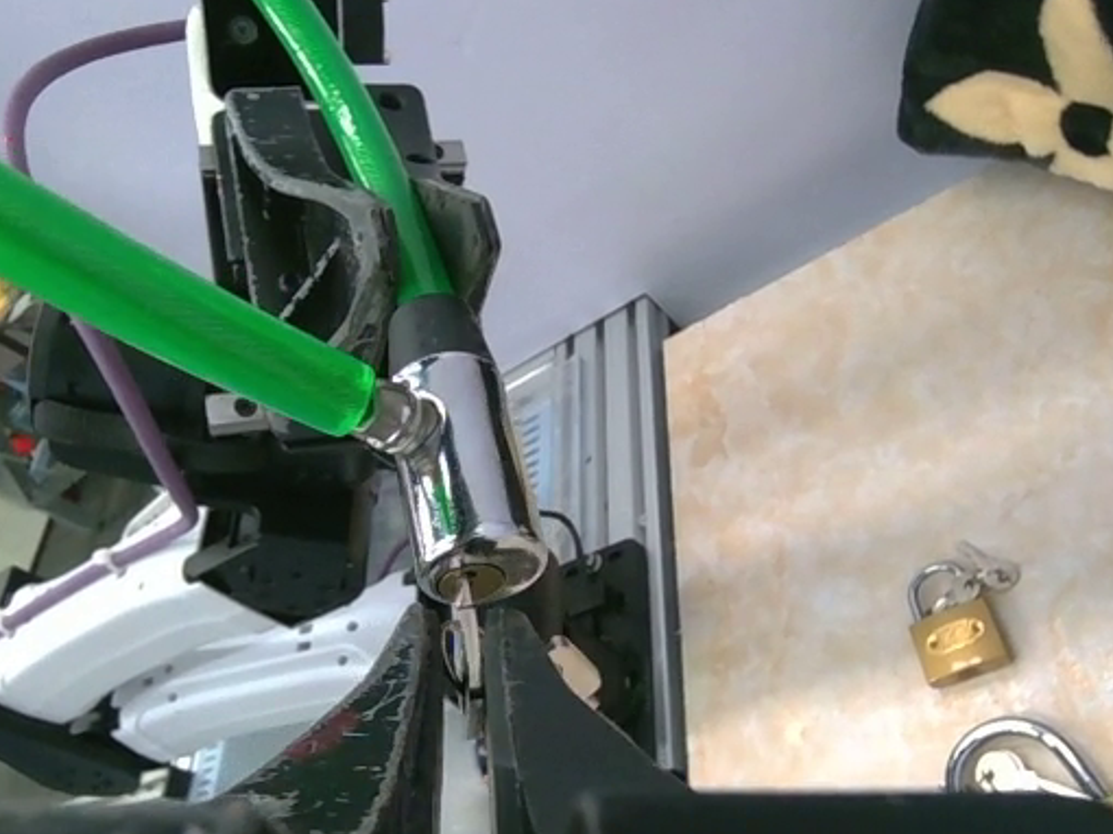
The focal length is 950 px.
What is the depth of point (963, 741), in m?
0.408
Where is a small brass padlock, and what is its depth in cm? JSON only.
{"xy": [961, 649], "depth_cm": 42.4}
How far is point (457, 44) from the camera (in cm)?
56.3
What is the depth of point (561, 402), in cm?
72.8
